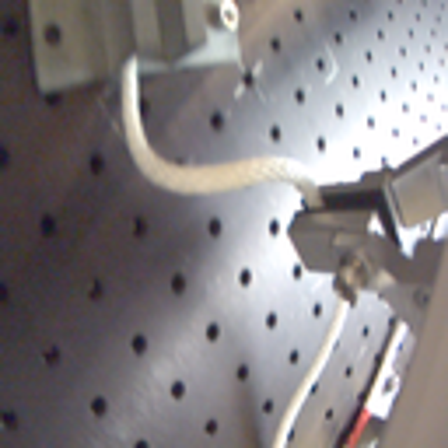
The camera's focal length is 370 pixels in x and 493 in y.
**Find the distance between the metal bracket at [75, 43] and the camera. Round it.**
5 inches

